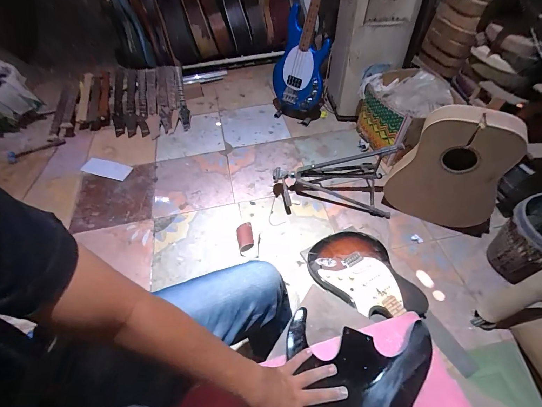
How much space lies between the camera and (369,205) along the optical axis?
1241mm

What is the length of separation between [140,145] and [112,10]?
1.068m

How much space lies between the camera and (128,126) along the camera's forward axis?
5.422 ft

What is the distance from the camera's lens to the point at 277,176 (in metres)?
1.254

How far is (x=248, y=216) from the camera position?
50.05 inches

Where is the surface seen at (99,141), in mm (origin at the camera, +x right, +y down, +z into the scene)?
(-1033, -372, 1586)

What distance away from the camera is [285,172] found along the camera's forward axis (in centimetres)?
123.7

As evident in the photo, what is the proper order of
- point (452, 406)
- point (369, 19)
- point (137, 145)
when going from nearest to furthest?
1. point (452, 406)
2. point (369, 19)
3. point (137, 145)

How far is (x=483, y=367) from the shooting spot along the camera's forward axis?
851 mm

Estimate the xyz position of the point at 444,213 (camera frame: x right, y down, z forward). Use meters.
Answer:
(0.725, 0.041, 1.126)

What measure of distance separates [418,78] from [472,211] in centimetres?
71.4

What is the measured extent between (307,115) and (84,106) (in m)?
1.428

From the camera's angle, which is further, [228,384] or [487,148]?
[487,148]

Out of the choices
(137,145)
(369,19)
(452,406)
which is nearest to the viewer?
(452,406)

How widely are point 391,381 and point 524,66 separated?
4.335 ft

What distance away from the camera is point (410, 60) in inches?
60.72

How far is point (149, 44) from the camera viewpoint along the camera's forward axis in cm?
205.7

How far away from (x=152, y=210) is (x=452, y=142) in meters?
1.280

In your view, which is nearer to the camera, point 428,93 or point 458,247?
point 458,247

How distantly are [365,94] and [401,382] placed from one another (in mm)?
1311

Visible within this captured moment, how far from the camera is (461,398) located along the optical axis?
1.634 ft

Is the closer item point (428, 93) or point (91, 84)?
point (428, 93)

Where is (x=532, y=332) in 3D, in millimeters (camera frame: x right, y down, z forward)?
(817, 404, 849)
